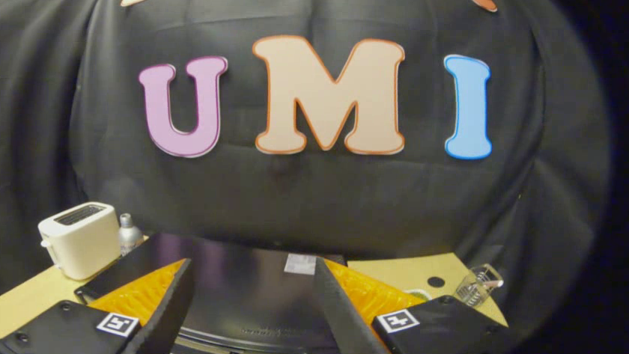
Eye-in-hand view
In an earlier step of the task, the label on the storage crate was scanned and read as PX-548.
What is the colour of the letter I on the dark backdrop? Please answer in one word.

Blue

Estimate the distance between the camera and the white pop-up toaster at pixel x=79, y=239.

32.3cm.

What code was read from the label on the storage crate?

The code read from the label on the storage crate was PX-548.

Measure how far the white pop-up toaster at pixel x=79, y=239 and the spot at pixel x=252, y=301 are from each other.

42.9cm.

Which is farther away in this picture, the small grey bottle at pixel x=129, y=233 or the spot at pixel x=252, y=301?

The small grey bottle.

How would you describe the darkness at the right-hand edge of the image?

The right-hand edge of the image is heavily darkened, with a curved black border in the corners.

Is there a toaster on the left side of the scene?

Yes, there is a toaster on the left side of the scene.

